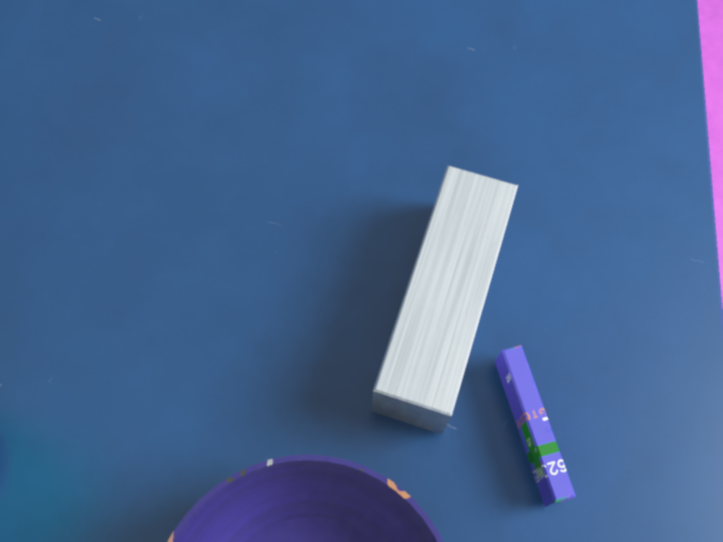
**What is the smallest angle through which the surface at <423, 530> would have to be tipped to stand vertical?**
approximately 12°

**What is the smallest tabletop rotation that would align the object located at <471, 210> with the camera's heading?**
approximately 18°

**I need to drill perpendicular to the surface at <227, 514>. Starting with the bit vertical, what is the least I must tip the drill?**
approximately 63°

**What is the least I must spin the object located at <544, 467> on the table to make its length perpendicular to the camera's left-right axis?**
approximately 16°

